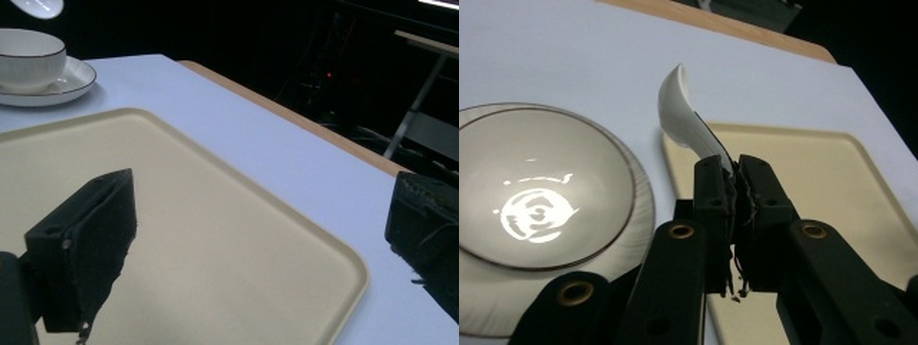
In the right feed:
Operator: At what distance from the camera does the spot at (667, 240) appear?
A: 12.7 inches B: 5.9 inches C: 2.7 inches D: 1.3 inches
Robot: C
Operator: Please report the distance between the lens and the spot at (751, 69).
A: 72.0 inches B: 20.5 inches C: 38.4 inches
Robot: B
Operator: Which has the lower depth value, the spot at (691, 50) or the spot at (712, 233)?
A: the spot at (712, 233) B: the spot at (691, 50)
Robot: A
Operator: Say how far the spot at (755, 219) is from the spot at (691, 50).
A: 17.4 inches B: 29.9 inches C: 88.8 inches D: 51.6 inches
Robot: A
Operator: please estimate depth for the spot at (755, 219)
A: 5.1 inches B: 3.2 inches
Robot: B
